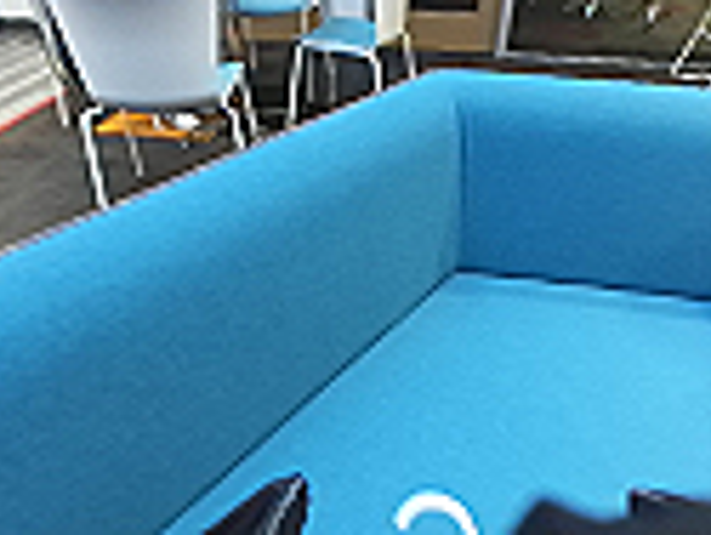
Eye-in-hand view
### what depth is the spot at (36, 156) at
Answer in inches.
115

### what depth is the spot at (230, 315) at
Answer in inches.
23

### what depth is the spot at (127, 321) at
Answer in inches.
20

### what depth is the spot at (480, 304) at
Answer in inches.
35

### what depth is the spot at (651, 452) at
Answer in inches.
25

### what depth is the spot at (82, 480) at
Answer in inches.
20

